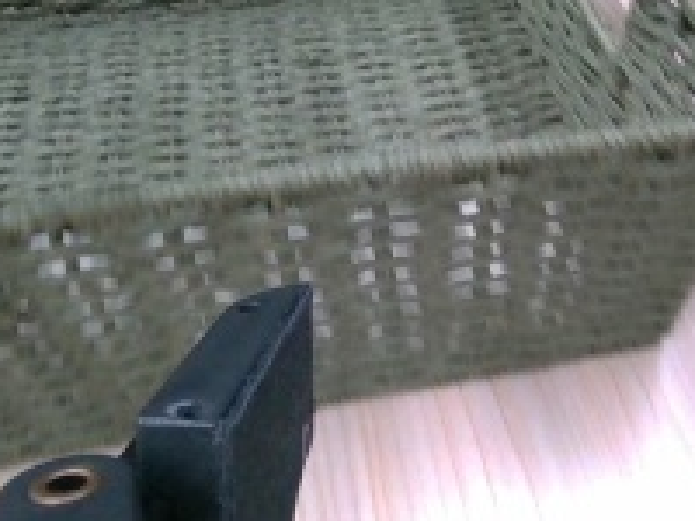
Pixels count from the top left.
Give the depth of point (519,359) relative to the camera. In centimetres, please. Spell it out.

twenty-seven centimetres

ok so point (12,349) and point (425,15), which one is further away from the camera in this shot

point (425,15)

Depth to point (432,116), please. In centimetres, please. Spell it out.

thirty-seven centimetres

How far into the scene is point (161,189), counting from the camera (centimetres)? Spell it out.

nineteen centimetres

Depth of point (627,161) from the viewer (centimetres)? Spell it out.

twenty centimetres

What's the distance to point (359,456) from the camera position (centimetres)? Spell it out.

twenty-six centimetres

I want to know how far point (627,161) is from point (432,116). In centimetres, please. Spell it out.

eighteen centimetres

